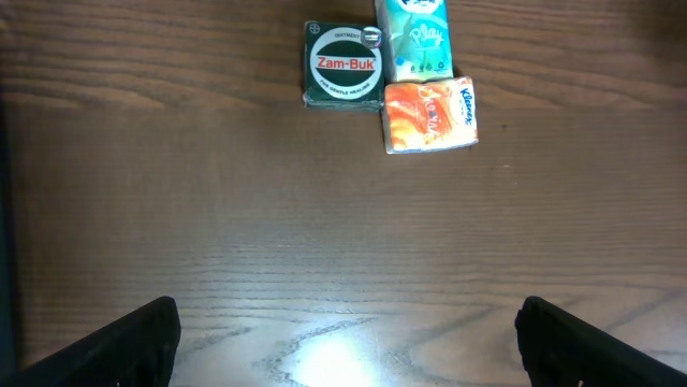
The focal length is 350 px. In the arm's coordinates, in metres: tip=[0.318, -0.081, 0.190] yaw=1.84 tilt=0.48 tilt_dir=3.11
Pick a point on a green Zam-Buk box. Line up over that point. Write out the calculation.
Green Zam-Buk box: at (345, 79)
Where the gripper would land: (308, 234)
Offset right in the picture: about 0.026 m
Offset up in the picture: about 0.124 m
Picture right, in the arm's axes = (cos(yaw), sin(yaw)) = (cos(1.84), sin(1.84)) = (-0.266, 0.964)
Picture up, in the arm's axes = (-sin(yaw), cos(yaw)) = (-0.964, -0.266)
Move = offset right * picture right + offset up * picture up = 0.026 * (-0.266, 0.964) + 0.124 * (-0.964, -0.266) = (-0.126, -0.008) m
Target = tip + move = (0.318, -0.081) + (-0.126, -0.008) = (0.192, -0.089) m
Distance to move = sqrt((-0.126)^2 + (-0.008)^2) = 0.126 m
Lined up to begin with (within 0.02 m)? 0.126 >= 0.02, so no
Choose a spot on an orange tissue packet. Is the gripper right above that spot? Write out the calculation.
Orange tissue packet: at (427, 114)
Where the gripper would land: (308, 234)
Offset right in the picture: about 0.090 m
Offset up in the picture: about 0.097 m
Picture right, in the arm's axes = (cos(yaw), sin(yaw)) = (cos(1.84), sin(1.84)) = (-0.266, 0.964)
Picture up, in the arm's axes = (-sin(yaw), cos(yaw)) = (-0.964, -0.266)
Move = offset right * picture right + offset up * picture up = 0.090 * (-0.266, 0.964) + 0.097 * (-0.964, -0.266) = (-0.117, 0.061) m
Target = tip + move = (0.318, -0.081) + (-0.117, 0.061) = (0.201, -0.020) m
Distance to move = sqrt((-0.117)^2 + 0.061^2) = 0.132 m
Lined up (within 0.02 m)? 0.132 >= 0.02, so no
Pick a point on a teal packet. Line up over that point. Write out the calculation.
Teal packet: at (411, 19)
Where the gripper would land: (308, 234)
Offset right in the picture: about 0.075 m
Offset up in the picture: about 0.168 m
Picture right, in the arm's axes = (cos(yaw), sin(yaw)) = (cos(1.84), sin(1.84)) = (-0.266, 0.964)
Picture up, in the arm's axes = (-sin(yaw), cos(yaw)) = (-0.964, -0.266)
Move = offset right * picture right + offset up * picture up = 0.075 * (-0.266, 0.964) + 0.168 * (-0.964, -0.266) = (-0.182, 0.028) m
Target = tip + move = (0.318, -0.081) + (-0.182, 0.028) = (0.136, -0.053) m
Distance to move = sqrt((-0.182)^2 + 0.028^2) = 0.184 m
Lined up to begin with (within 0.02 m)? 0.184 >= 0.02, so no
